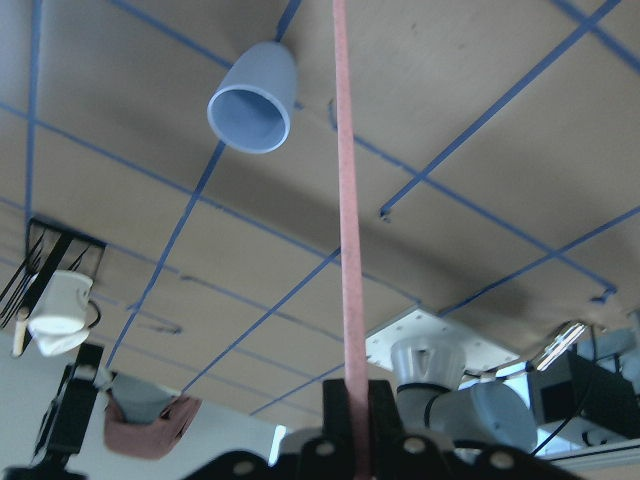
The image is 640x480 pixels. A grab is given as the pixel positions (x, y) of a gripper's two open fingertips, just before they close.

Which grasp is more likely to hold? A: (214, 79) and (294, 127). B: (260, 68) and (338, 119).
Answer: A

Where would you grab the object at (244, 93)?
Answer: [[212, 83], [296, 124]]

